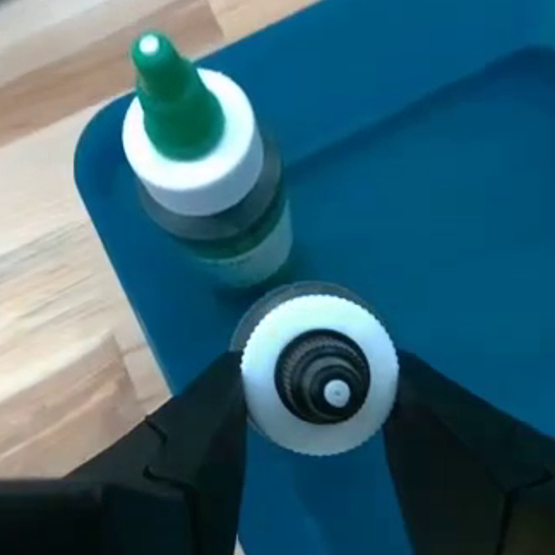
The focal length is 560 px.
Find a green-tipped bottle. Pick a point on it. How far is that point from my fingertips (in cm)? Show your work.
Where the fingertips would meet: pixel (320, 379), depth ≈ 11.0 cm
Green-tipped bottle: pixel (206, 165), depth ≈ 10.8 cm
Ahead = object depth - fingertip depth = 10.8 - 11.0 = -0.2 cm
Right of the fingertips ≈ -2.2 cm
Down from the fingertips ≈ -4.2 cm
Total distance = √(ahead² + right² + down²) = √((-0.2)² + (-2.2)² + (-4.2)²) = 4.7 cm
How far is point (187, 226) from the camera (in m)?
0.122
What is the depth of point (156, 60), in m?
0.088
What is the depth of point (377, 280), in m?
0.200
